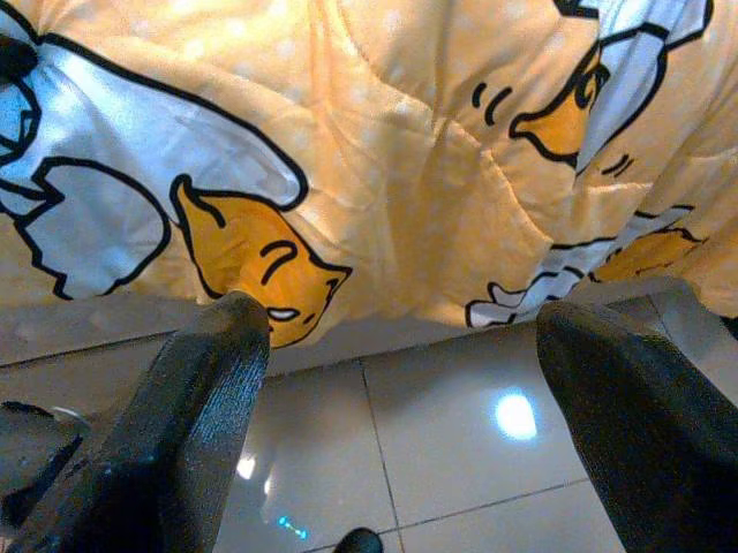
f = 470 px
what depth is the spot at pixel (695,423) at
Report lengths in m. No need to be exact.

0.06 metres

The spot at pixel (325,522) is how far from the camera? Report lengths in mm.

669 millimetres

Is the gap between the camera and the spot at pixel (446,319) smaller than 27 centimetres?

no

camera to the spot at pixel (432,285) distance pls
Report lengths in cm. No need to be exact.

44 centimetres

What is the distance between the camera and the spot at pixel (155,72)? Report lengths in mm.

257 millimetres

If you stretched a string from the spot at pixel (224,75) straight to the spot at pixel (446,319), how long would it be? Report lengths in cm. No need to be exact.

33 centimetres

